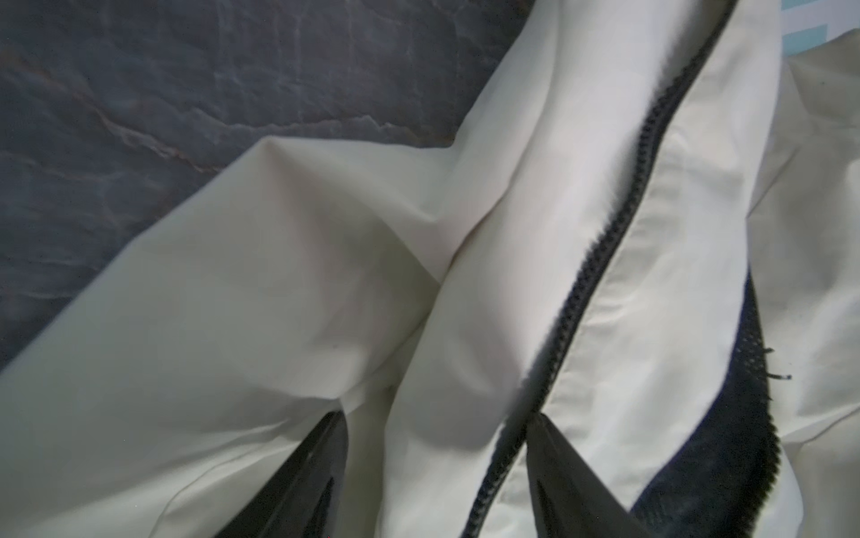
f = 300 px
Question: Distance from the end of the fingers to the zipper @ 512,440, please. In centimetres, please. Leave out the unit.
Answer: 2.7

